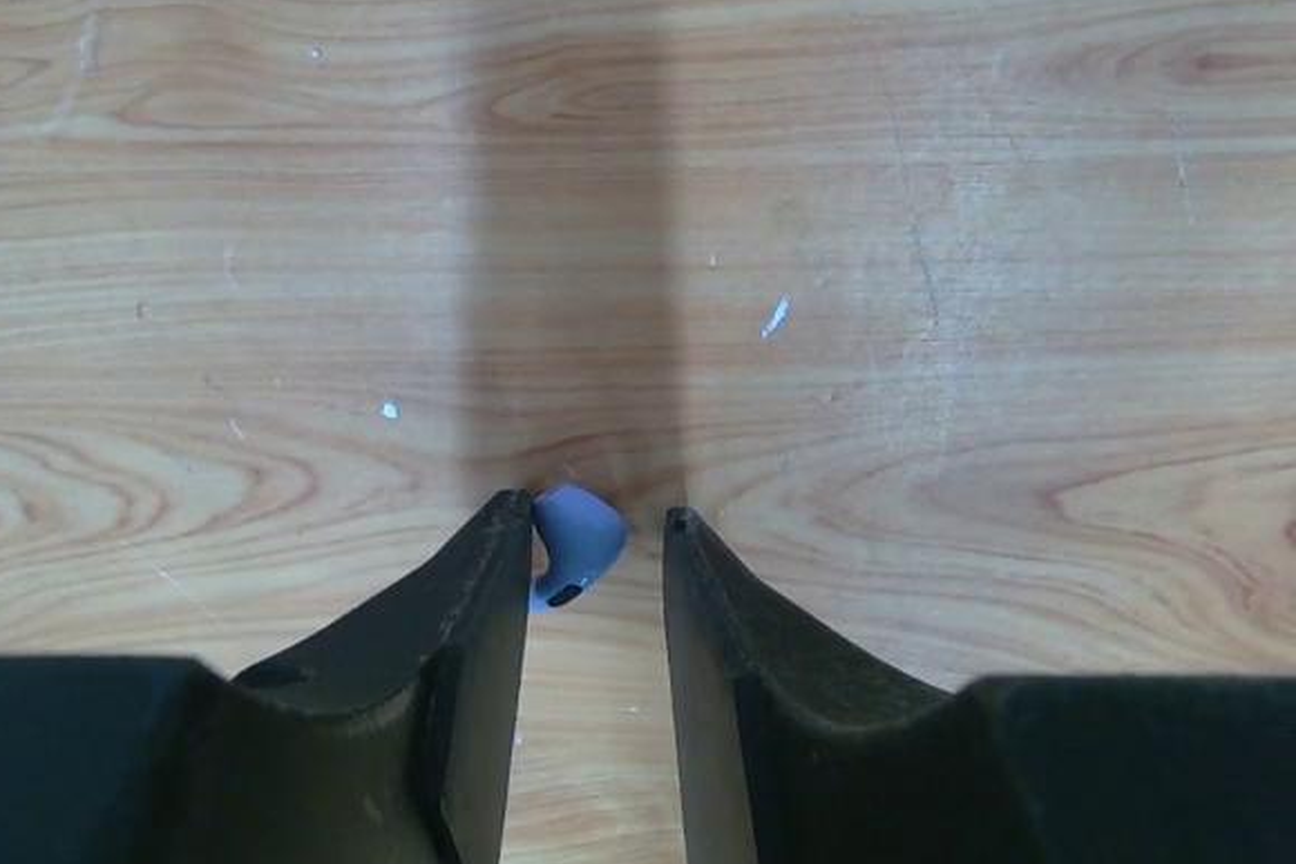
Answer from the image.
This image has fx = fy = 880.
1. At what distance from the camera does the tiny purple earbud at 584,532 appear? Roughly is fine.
15 cm
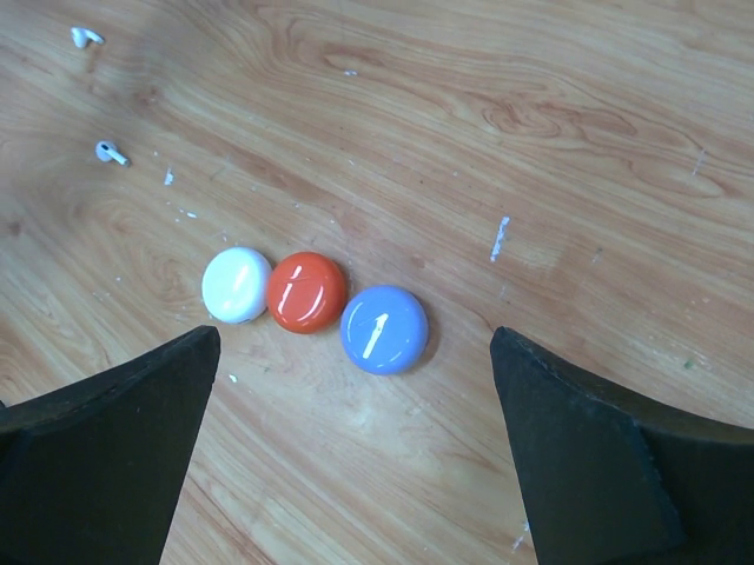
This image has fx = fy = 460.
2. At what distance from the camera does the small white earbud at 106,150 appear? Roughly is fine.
37 cm
